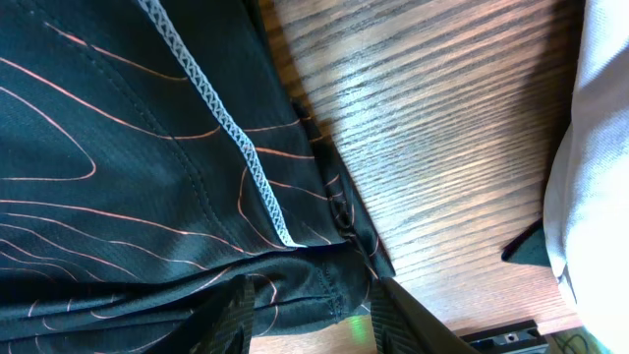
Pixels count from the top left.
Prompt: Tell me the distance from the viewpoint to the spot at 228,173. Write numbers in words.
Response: ten centimetres

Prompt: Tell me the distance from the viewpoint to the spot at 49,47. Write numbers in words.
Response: seven centimetres

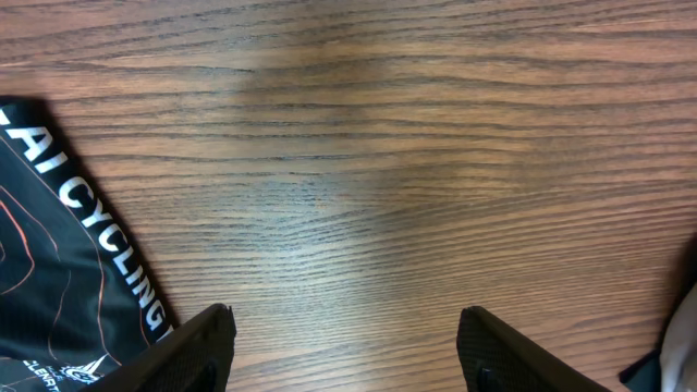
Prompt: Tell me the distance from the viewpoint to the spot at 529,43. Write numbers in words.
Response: fourteen centimetres

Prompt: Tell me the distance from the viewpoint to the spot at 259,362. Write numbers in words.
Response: twenty-one centimetres

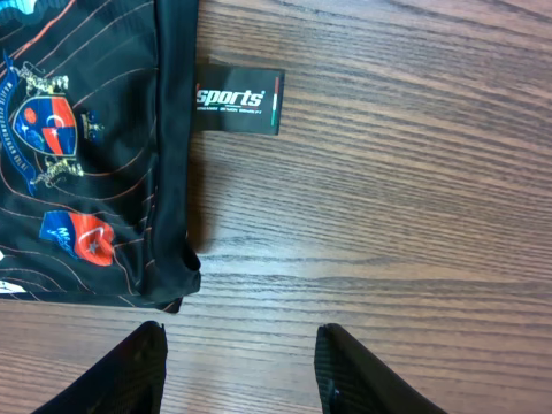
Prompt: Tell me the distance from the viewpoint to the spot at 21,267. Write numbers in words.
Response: eighteen centimetres

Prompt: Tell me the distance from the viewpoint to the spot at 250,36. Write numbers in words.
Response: sixteen centimetres

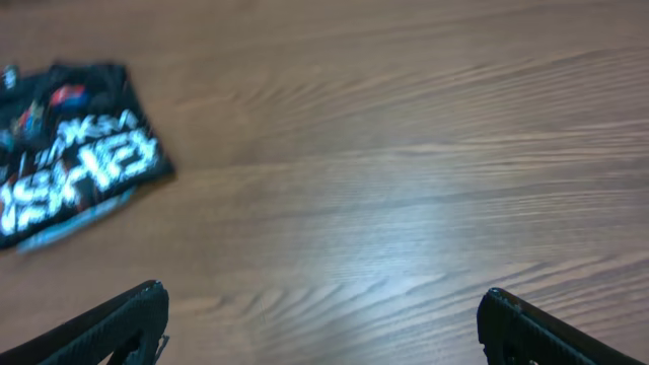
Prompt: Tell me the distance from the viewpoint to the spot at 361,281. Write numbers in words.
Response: thirty-seven centimetres

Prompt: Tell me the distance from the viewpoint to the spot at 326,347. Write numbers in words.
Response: thirty-four centimetres

